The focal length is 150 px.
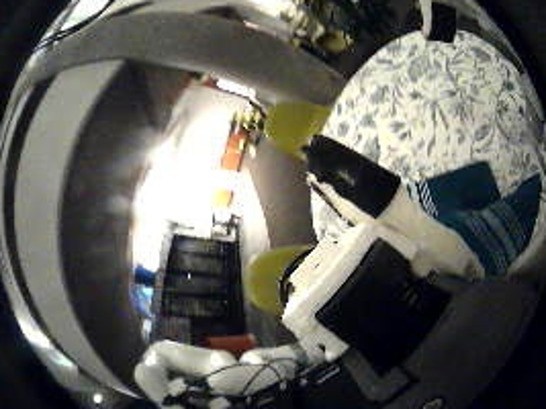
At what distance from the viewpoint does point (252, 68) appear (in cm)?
109.1

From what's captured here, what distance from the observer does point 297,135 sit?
1210mm

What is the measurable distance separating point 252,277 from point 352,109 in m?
1.046

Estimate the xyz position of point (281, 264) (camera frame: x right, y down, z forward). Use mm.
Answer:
(54, 398, 993)

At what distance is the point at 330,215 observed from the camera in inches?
20.72

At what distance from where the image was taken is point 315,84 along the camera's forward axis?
124.3 centimetres

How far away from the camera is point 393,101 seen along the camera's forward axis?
0.335 meters

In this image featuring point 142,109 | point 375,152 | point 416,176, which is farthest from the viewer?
point 142,109

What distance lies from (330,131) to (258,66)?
3.592 ft

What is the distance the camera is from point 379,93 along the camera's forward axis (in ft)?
1.247

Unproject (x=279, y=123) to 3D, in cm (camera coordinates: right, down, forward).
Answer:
(4.9, -64.8, 115.9)

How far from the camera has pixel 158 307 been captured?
2357 mm

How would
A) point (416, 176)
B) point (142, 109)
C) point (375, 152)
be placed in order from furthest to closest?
1. point (142, 109)
2. point (375, 152)
3. point (416, 176)

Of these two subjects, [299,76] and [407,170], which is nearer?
[407,170]

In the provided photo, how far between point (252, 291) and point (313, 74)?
6.231 feet

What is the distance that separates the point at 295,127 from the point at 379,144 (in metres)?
0.924

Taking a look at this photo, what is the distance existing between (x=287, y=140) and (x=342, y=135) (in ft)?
2.435

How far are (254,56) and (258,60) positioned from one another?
0.053 m

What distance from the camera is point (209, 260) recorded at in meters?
3.647

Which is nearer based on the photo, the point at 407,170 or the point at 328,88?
the point at 407,170

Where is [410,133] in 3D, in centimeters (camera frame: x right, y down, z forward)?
(35.9, -18.1, 29.6)

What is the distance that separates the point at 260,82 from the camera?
123.1cm

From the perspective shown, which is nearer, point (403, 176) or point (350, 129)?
point (403, 176)
